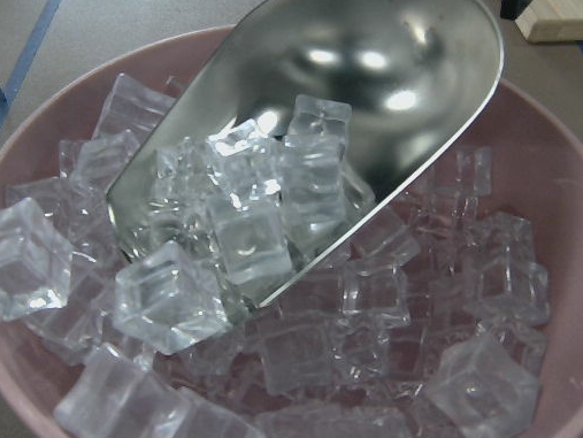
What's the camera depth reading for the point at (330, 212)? 18.0 cm
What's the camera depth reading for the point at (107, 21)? 39.0 cm
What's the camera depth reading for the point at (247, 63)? 19.5 cm
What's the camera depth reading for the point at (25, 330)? 16.3 cm
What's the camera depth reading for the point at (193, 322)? 16.6 cm
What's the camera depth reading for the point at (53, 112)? 19.5 cm
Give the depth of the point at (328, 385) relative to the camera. 19.9 cm
